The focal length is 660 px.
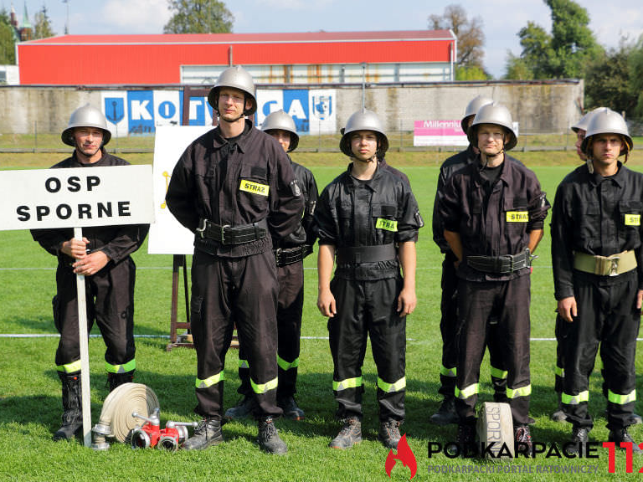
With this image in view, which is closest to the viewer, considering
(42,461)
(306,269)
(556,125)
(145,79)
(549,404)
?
(42,461)

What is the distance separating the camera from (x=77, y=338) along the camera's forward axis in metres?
5.23

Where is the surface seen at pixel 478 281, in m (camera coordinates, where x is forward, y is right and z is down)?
(4.84, 1.16, 0.30)

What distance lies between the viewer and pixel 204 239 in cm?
486

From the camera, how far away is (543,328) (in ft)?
27.3

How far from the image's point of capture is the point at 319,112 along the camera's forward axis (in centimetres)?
4722

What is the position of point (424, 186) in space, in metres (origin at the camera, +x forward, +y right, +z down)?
(26.14, 4.09, -2.19)

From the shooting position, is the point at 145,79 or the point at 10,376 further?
the point at 145,79

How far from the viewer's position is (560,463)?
4663 millimetres

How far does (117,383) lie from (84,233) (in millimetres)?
1278

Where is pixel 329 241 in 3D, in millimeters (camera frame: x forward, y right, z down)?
(5082, 62, 3)

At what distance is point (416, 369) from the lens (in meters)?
6.85

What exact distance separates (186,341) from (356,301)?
3361mm

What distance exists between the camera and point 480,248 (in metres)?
4.84

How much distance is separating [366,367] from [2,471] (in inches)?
143

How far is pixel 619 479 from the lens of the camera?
4.40 metres

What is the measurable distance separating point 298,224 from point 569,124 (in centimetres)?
4729

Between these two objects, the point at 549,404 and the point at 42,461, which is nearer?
the point at 42,461

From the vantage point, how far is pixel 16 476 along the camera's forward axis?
4402 mm

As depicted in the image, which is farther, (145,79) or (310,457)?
(145,79)

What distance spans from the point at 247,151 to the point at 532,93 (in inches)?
1884

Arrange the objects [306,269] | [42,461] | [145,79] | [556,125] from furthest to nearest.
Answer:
[145,79] → [556,125] → [306,269] → [42,461]

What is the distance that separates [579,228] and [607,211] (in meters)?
0.23
